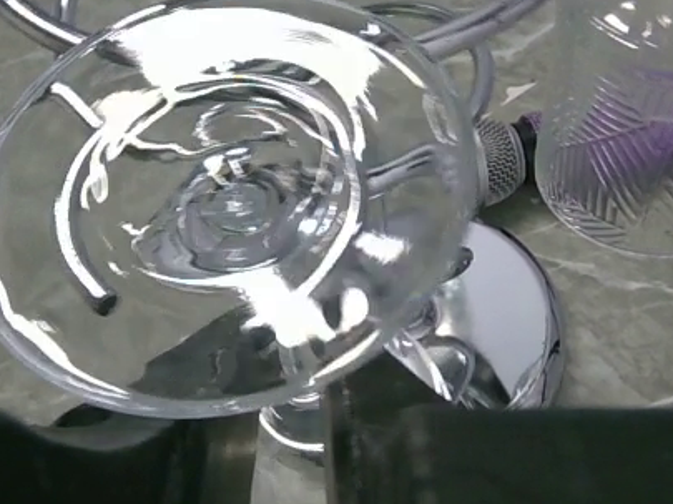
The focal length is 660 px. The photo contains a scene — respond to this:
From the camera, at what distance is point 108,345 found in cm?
8.4

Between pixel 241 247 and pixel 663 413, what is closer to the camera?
pixel 663 413

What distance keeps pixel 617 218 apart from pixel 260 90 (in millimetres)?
130

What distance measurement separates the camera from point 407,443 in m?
0.038

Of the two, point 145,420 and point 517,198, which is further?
point 517,198

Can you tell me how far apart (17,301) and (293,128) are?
45 millimetres

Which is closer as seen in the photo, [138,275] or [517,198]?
[138,275]

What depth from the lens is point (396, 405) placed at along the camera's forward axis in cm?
8.1

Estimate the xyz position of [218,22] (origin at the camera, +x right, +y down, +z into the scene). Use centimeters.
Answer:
(-1.9, -3.7, 10.2)

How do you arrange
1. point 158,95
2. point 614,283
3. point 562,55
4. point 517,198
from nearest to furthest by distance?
1. point 158,95
2. point 562,55
3. point 614,283
4. point 517,198

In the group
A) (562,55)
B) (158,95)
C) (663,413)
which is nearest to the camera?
(663,413)

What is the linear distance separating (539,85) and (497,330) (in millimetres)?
188

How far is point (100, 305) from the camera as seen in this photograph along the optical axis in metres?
0.086

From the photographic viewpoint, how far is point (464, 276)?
33.0 centimetres

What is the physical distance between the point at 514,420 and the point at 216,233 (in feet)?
0.210

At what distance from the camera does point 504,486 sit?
32mm

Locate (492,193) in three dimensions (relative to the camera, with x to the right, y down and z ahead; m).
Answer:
(0.083, -0.031, 0.349)

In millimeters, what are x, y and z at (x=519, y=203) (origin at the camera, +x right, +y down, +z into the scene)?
(102, -27, 369)

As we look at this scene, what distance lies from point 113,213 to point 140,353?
0.021 metres

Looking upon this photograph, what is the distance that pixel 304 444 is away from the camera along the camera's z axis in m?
0.307

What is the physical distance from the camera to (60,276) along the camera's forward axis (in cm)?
8.7

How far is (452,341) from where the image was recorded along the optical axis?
0.313 meters
